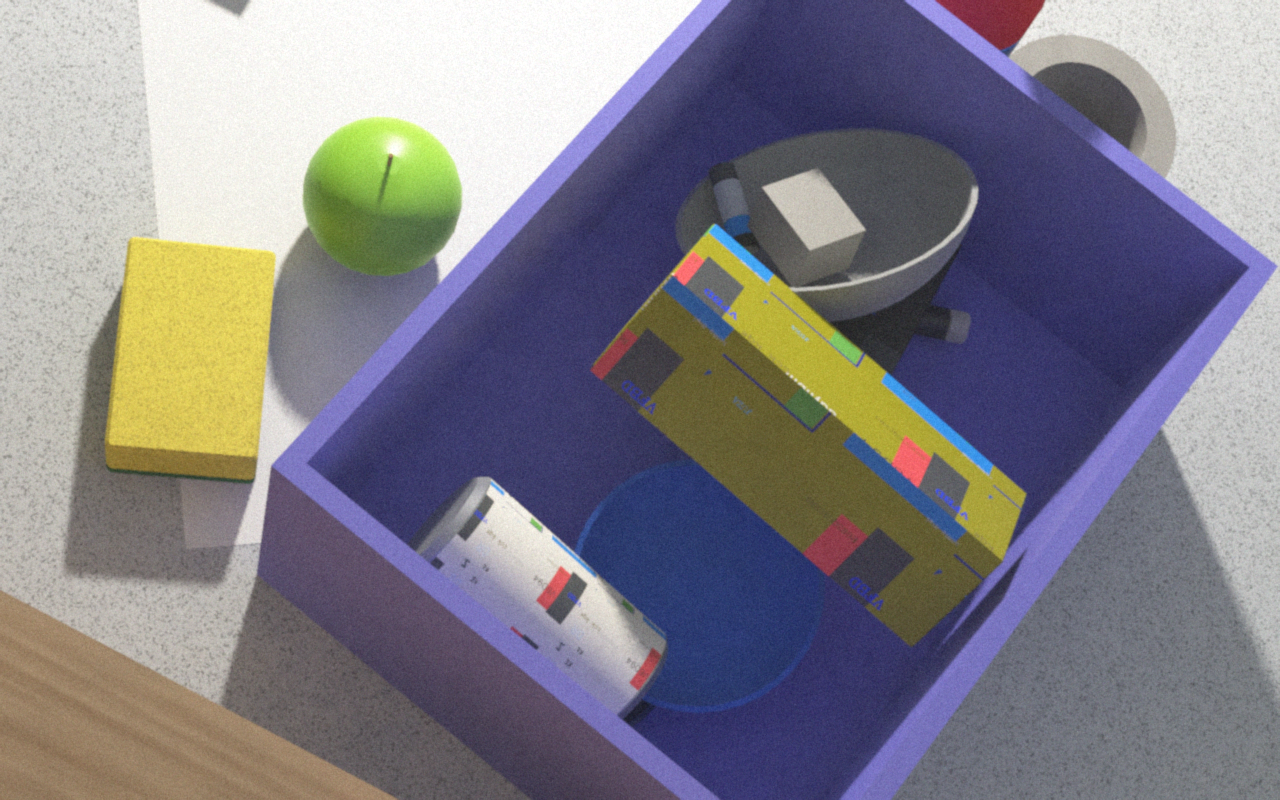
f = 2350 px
(1) If I drew a straight line from the spot at pixel (880, 113) to the battery at (732, 205), how long would it be, in metres?
Solution: 0.103 m
(2) distance the spot at pixel (249, 446) and the bowl at (705, 585)
Give it in metres.
Solution: 0.238 m
(3) What is the depth value of the can at (543, 593), in metres?
Solution: 1.072 m
(4) how far between the can at (543, 593) and the block at (805, 227)
Give it in metres.
Solution: 0.240 m
(5) Quick one: depth of the bowl at (705, 585), in metres?
Solution: 1.185 m
